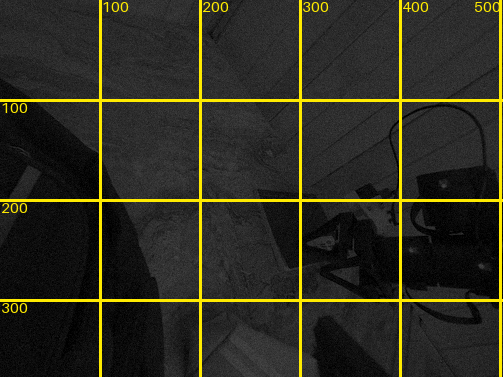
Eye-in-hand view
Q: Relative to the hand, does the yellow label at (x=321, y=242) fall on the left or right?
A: Right
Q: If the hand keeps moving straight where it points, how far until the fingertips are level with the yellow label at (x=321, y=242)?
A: 0.231m
